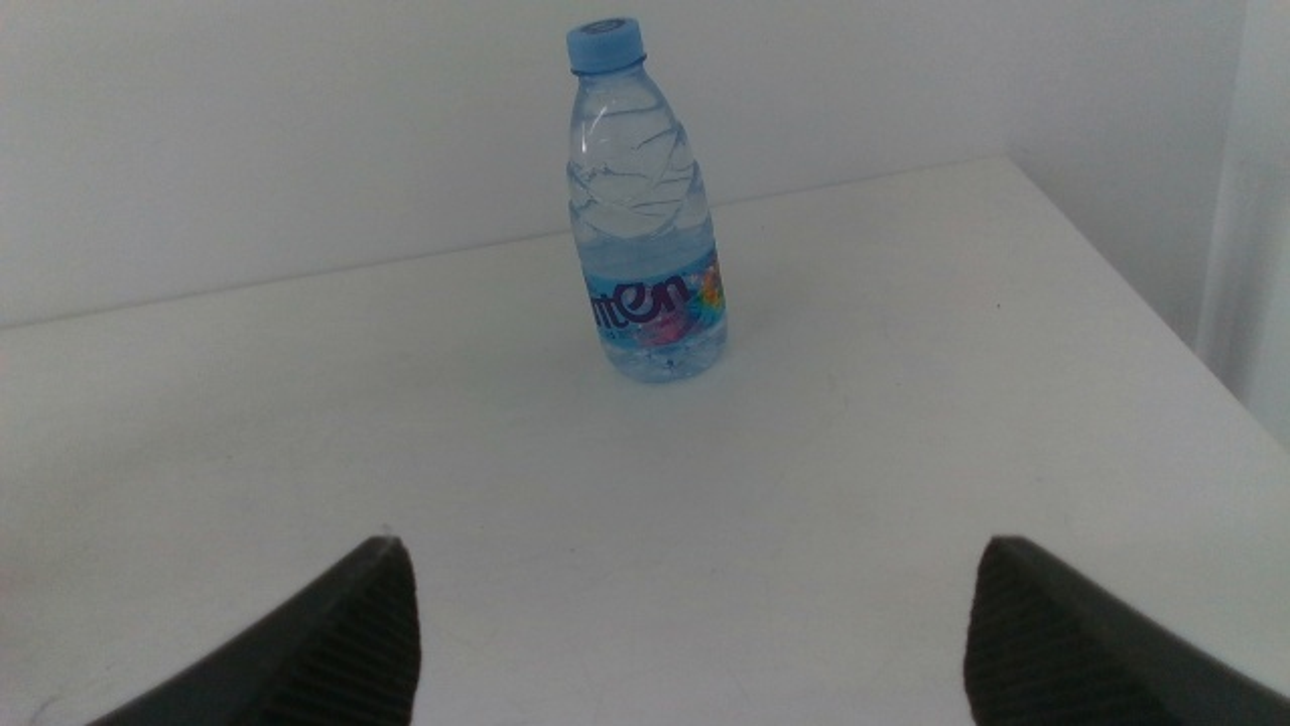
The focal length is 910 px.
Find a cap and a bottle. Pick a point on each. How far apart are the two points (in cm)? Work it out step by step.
Cap: at (607, 47), depth ~ 37.9 cm
Bottle: at (637, 200), depth ~ 40.7 cm
Difference in the image plane ~ 6.0 cm
Depth difference = 40.7 - 37.9 = 2.8 cm
Straight-line distance = sqrt(difference in the image plane**2 + depth difference**2) = sqrt(6.0**2 + 2.8**2) = 6.6 cm
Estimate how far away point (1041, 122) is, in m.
0.623
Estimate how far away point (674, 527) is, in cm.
36.9
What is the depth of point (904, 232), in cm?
55.7
